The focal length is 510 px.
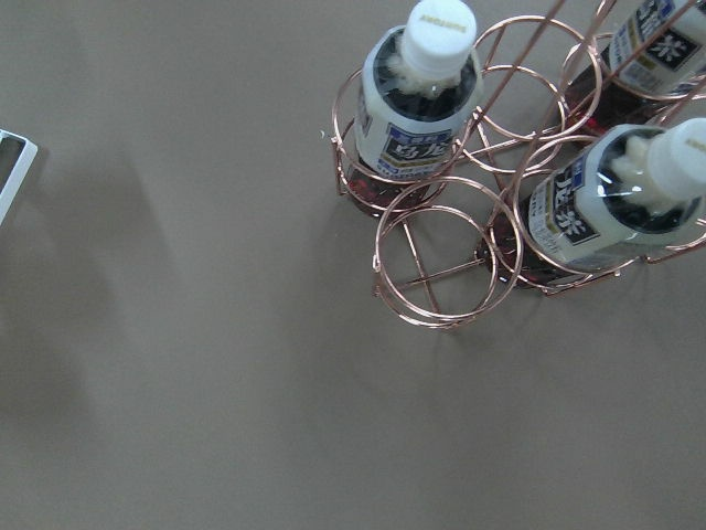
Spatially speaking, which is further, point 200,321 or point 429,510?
point 200,321

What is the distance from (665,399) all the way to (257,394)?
1.039 feet

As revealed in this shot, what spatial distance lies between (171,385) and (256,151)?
0.670 ft

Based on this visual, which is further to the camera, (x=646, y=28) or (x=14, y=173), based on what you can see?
(x=14, y=173)

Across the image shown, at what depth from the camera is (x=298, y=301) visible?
0.414 metres

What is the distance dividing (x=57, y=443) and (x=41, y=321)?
9.7 centimetres

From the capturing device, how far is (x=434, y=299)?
0.413 meters

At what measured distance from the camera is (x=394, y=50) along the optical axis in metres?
0.249

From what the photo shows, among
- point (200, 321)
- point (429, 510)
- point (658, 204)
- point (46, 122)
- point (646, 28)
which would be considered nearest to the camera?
point (658, 204)

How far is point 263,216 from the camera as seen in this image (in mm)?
428

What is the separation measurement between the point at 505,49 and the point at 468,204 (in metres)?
0.149

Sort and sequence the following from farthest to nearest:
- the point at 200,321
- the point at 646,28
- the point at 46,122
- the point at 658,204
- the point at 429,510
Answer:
the point at 46,122, the point at 200,321, the point at 429,510, the point at 646,28, the point at 658,204

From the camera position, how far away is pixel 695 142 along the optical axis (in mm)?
213

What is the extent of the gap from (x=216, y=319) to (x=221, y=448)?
9.9 centimetres

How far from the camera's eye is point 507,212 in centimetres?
32.9

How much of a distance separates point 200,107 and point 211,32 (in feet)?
0.240

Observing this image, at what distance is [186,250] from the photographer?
1.390 ft

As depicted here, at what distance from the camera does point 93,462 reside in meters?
0.394

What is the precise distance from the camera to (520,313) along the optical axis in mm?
410

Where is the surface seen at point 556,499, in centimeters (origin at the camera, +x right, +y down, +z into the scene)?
(15.2, 17.3, 38.4)

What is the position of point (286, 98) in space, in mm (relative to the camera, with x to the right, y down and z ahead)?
(-59, -147, 447)

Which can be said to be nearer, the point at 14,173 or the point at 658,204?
the point at 658,204

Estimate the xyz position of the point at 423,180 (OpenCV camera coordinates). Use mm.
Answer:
(45, -57, 335)
